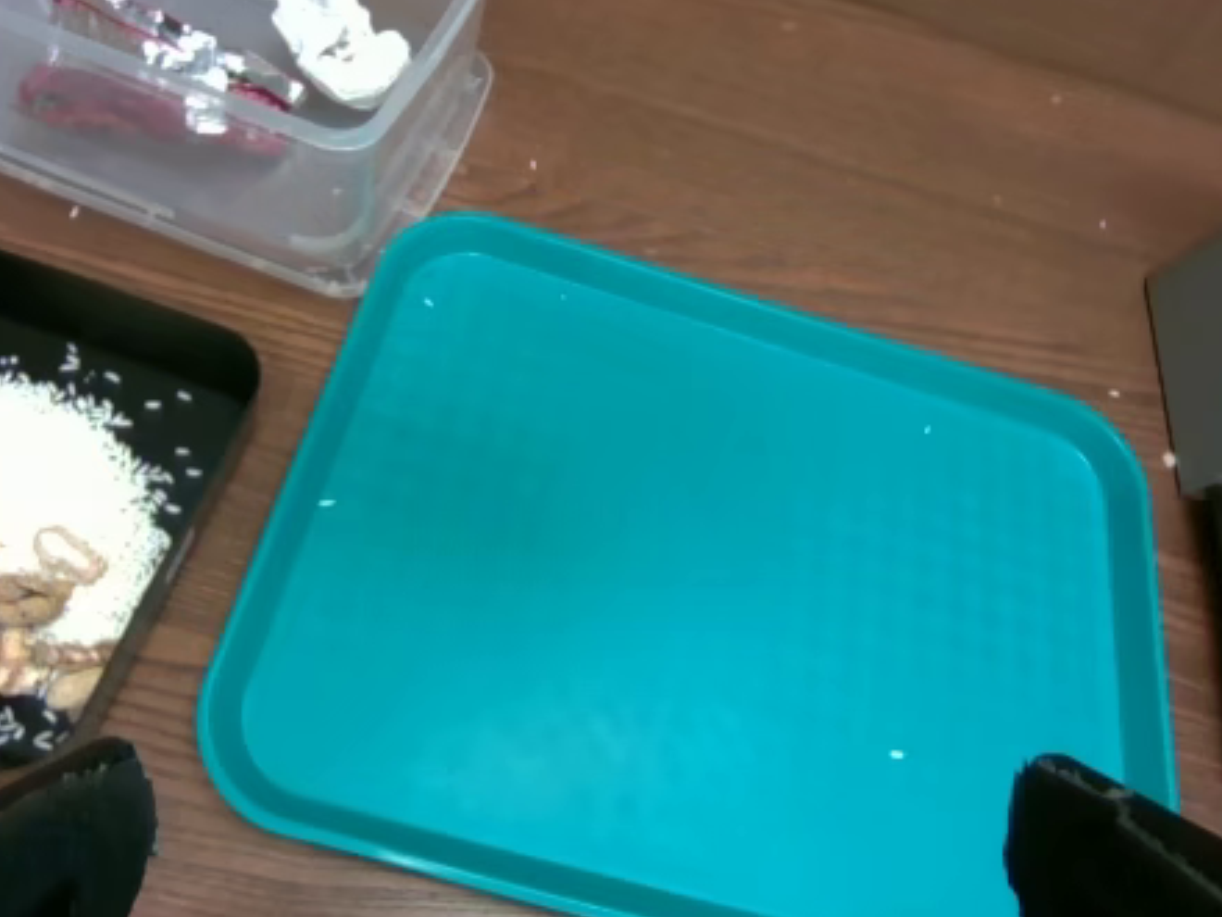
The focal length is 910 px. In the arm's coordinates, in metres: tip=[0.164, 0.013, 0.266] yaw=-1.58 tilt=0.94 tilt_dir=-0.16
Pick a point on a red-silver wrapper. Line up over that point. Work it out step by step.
Red-silver wrapper: pixel (84, 101)
Spot straight below the gripper: (420, 883)
Error right in the image: about -0.171 m
Error up in the image: about 0.291 m
Image right, in the arm's axes = (cos(yaw), sin(yaw)) = (cos(-1.58), sin(-1.58)) = (-0.009, -1.000)
Image up, in the arm's axes = (-sin(yaw), cos(yaw)) = (1.000, -0.009)
Move = error right * image right + error up * image up = -0.171 * (-0.009, -1.000) + 0.291 * (1.000, -0.009) = (0.293, 0.168) m
Goal = tip + move = (0.164, 0.013) + (0.293, 0.168) = (0.457, 0.181) m
Distance to move = sqrt(0.293^2 + 0.168^2) = 0.338 m
Lined up already (within 0.02 m)? 0.338 >= 0.02, so no
